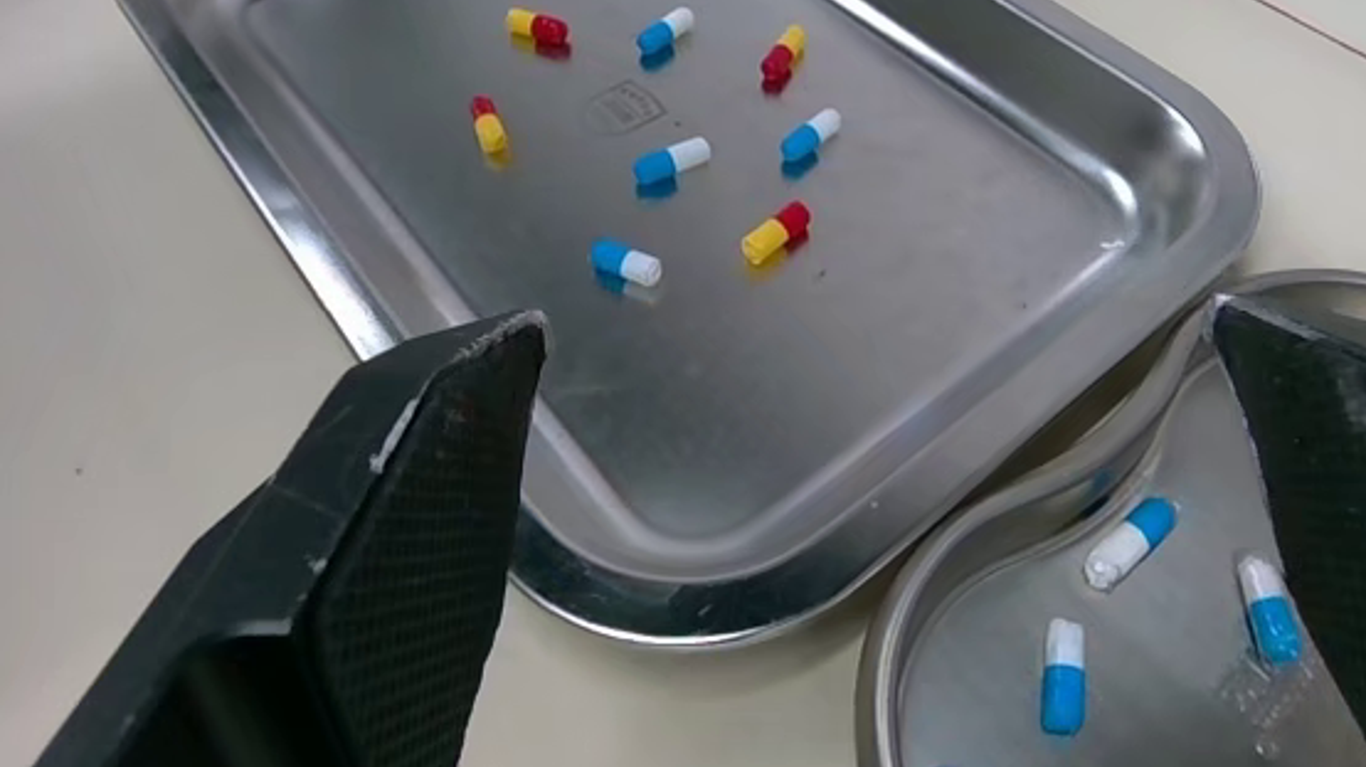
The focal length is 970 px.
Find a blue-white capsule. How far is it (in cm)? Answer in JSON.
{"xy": [1268, 605], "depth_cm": 18.3}
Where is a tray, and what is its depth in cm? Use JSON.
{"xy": [1209, 763], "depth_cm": 17.0}
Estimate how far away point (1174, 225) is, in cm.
23.8
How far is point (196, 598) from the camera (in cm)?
5.8
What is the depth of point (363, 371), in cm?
7.7
